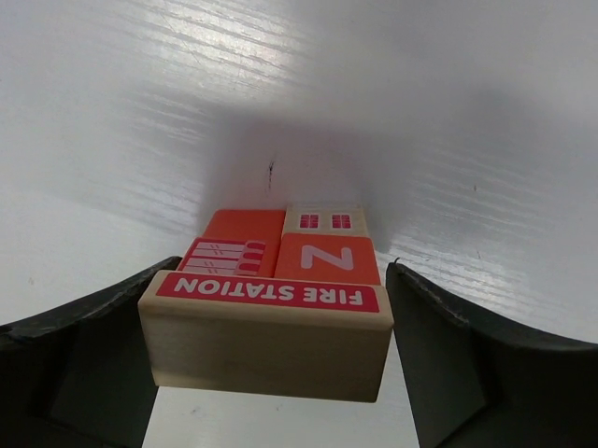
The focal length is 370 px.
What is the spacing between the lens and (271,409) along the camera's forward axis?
213mm

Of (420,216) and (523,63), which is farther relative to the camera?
(420,216)

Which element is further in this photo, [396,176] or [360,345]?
[396,176]

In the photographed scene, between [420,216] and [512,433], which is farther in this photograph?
[420,216]

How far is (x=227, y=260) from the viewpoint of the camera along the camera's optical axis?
11.4 cm

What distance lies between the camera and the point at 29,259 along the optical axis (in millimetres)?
171

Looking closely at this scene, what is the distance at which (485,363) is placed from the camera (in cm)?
7.0

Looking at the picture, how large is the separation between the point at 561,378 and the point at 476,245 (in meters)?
0.113

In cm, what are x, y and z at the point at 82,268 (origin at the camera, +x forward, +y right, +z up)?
(17.2, -10.2, -1.9)

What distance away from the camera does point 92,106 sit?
13.6 centimetres

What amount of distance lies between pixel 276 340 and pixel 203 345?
0.061 feet

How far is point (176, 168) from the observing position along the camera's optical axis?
146mm

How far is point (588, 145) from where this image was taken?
5.25 inches

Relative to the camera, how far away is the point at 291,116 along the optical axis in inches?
5.28

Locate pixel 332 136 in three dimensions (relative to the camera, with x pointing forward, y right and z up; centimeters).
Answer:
(13.7, 1.2, 3.4)

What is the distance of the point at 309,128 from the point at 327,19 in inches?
1.42

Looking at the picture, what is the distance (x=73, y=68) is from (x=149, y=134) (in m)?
0.034

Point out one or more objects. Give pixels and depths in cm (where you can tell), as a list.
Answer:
- plain red-orange block (245, 226): 13.8 cm
- tan window block (325, 220)
- striped red block (221, 257): 11.6 cm
- pale tan bar (265, 345): 8.9 cm
